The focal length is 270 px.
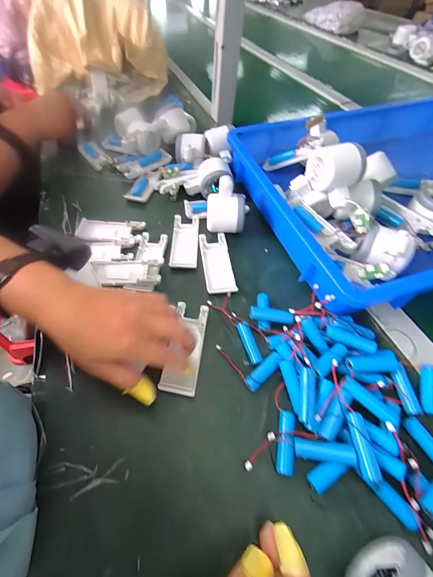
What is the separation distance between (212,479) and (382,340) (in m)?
0.246

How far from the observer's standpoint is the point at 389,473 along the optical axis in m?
0.270

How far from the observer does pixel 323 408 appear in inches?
11.28

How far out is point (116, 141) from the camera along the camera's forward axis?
1.752 feet

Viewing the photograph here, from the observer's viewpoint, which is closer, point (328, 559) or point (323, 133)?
point (328, 559)

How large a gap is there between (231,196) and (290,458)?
315mm

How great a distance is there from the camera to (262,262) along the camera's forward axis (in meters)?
0.407

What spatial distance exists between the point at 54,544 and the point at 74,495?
0.032 meters

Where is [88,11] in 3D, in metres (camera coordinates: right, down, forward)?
(-0.384, -0.833, 0.676)

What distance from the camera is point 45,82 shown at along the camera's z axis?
61.1 centimetres

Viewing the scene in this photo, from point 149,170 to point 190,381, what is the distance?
39.4 cm

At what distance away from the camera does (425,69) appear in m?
0.835

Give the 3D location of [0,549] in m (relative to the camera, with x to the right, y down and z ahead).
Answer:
(-0.149, 0.176, 0.188)

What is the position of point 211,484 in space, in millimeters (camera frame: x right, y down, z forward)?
(-9, 171, 263)

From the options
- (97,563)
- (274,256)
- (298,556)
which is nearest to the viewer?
(298,556)

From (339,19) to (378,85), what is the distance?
13.34 inches

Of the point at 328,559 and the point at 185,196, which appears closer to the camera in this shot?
the point at 328,559

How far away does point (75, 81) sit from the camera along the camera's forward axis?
2.038ft

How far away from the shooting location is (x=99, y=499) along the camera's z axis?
0.251m

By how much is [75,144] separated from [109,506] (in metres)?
0.621

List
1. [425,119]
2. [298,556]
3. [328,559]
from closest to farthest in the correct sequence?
[298,556]
[328,559]
[425,119]

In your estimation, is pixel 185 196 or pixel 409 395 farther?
pixel 185 196

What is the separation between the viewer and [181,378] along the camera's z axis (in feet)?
0.978
